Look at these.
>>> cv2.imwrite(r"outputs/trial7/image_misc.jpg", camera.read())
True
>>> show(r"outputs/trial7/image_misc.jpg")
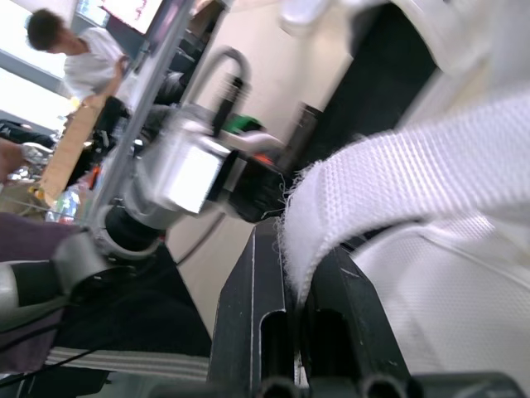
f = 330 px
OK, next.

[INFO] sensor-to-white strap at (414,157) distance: 2.4 inches.
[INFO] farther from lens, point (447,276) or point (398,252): Point (398,252).
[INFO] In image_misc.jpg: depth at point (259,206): 7.6 inches.
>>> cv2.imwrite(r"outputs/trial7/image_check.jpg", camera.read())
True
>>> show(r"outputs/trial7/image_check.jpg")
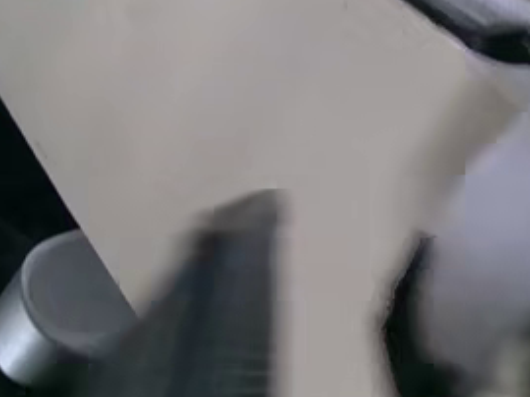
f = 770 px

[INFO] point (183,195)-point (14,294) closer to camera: Point (183,195).
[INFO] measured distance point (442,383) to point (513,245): 0.6 inches.
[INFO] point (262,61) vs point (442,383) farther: Point (262,61).
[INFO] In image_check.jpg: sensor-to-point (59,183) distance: 9.7 inches.
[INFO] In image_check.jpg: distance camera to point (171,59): 8.9 inches.
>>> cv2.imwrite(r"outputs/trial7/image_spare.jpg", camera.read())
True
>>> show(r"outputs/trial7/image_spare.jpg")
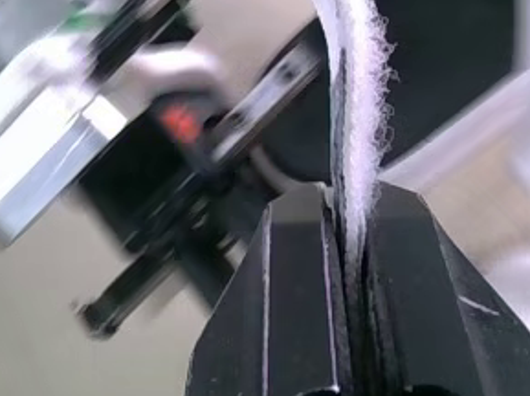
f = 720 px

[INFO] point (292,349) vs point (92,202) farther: Point (92,202).
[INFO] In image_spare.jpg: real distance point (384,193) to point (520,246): 6.4 inches.
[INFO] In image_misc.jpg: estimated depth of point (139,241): 11.8 inches.
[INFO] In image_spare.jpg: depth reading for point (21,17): 8.5 inches.
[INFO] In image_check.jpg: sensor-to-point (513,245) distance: 2.6 inches.
